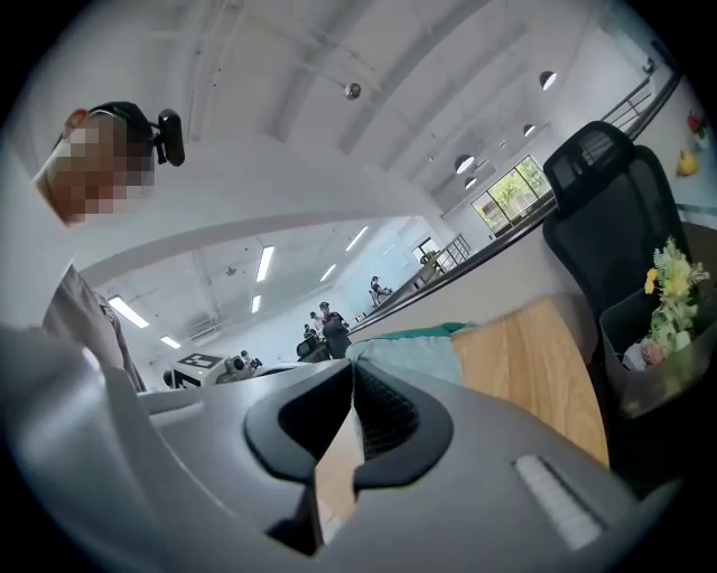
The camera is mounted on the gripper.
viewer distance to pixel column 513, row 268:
0.52 m
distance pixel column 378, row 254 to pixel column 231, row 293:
5.01 m
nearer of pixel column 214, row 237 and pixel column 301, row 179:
pixel column 214, row 237
